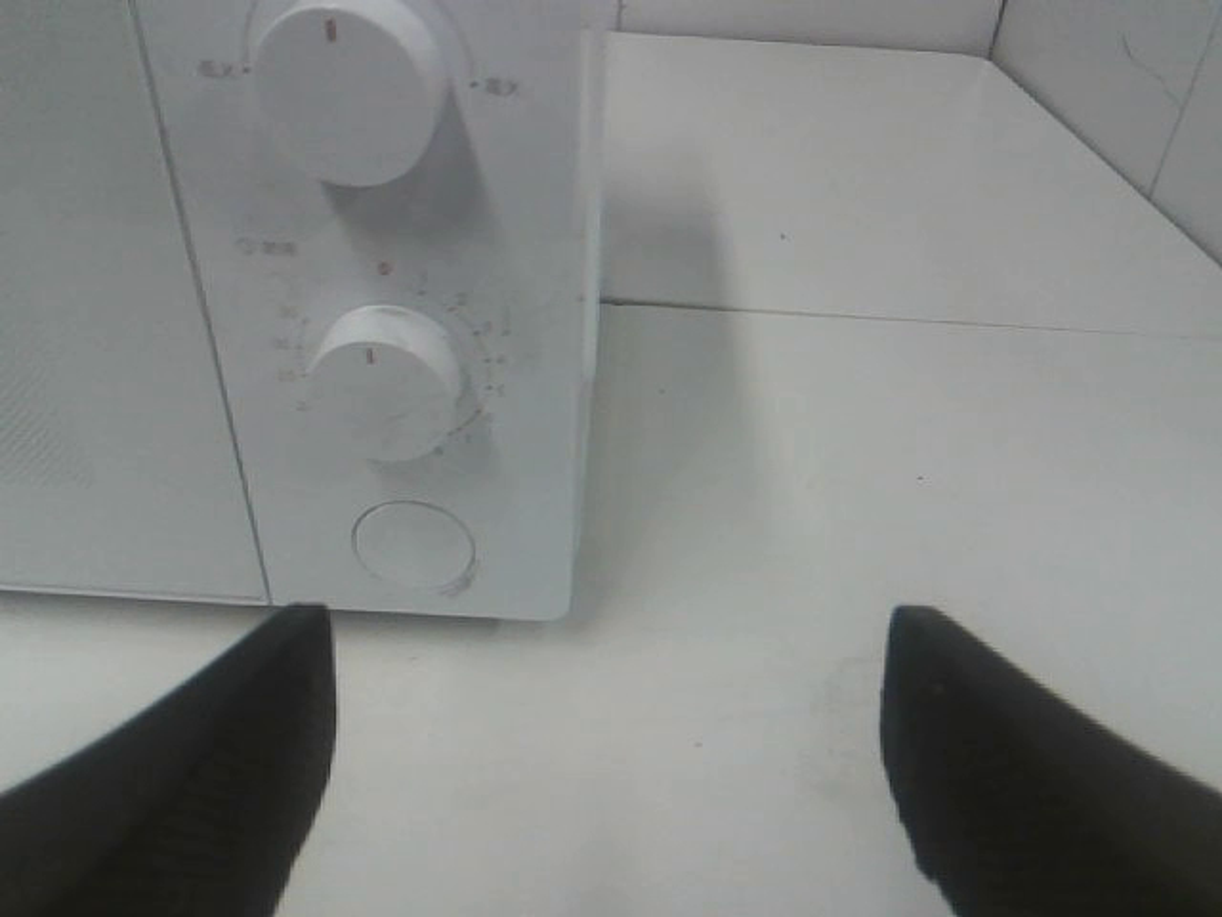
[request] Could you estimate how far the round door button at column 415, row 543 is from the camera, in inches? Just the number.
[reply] 11.0
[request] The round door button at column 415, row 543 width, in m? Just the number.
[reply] 0.035
